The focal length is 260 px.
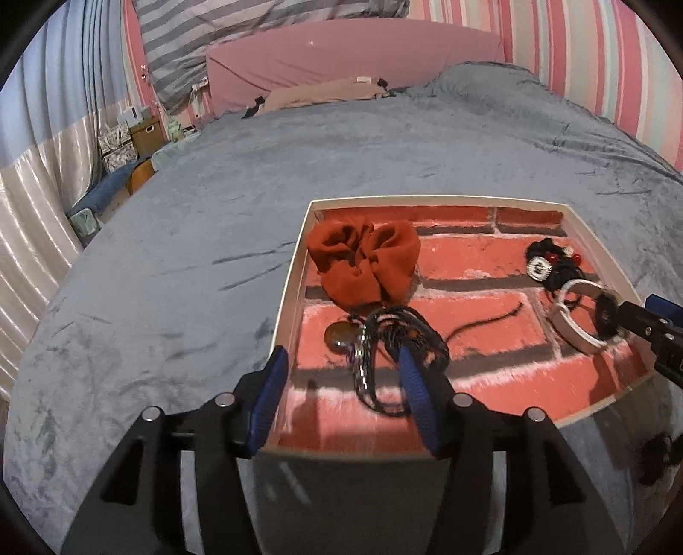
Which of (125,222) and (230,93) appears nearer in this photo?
(125,222)

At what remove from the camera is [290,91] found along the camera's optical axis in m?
1.189

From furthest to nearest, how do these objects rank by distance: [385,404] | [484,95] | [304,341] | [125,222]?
[484,95], [125,222], [304,341], [385,404]

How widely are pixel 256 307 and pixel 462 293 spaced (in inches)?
6.89

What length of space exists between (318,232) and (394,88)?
1.546 m

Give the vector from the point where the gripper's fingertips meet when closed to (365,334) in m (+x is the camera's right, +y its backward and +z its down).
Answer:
(0.014, -0.028, -0.002)

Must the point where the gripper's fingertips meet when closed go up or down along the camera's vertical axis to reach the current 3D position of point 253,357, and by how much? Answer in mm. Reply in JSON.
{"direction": "down", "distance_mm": 23}

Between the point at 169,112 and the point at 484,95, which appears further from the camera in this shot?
the point at 169,112

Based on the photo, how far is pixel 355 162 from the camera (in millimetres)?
429

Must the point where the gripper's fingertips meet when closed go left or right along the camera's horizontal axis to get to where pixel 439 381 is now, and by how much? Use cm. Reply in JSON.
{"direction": "right", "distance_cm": 3.6}

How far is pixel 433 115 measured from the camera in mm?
711

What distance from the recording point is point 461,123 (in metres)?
0.637

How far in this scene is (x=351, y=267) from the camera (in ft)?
0.631

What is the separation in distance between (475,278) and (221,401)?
0.703 feet

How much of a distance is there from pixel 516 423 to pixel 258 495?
142mm

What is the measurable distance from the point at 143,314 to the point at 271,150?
473mm

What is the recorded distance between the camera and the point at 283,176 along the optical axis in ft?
1.371

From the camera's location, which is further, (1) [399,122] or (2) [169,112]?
(2) [169,112]

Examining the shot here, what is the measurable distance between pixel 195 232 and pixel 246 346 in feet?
0.733

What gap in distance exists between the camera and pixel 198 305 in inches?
8.93

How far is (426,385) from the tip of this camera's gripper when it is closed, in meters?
0.054

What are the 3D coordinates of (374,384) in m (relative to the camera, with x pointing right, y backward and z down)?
(0.020, -0.159, 0.067)

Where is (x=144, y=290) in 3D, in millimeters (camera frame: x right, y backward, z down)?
(-239, -250, 13)

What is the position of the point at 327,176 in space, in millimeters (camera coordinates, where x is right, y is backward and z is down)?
(-25, -398, -166)

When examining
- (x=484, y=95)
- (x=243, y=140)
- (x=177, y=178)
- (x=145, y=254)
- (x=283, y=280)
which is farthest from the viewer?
(x=484, y=95)

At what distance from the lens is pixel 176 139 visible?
4.461ft

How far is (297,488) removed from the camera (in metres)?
0.115
